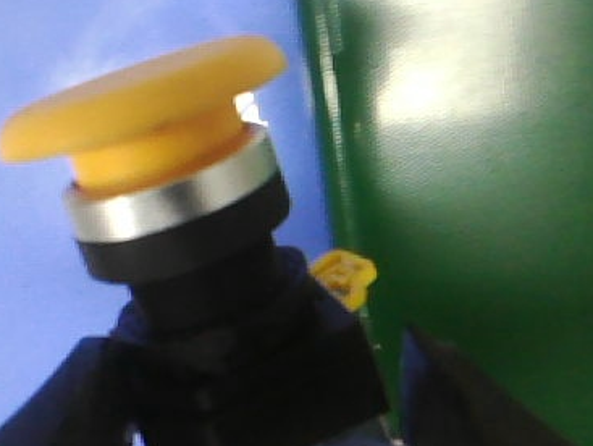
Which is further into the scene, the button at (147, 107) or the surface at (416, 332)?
The surface at (416, 332) is farther.
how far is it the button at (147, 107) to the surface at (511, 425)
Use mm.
I'd say 59 mm.
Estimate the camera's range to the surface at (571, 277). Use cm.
Somewhere near 21.1 cm.
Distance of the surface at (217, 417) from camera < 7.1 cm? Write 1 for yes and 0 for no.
0
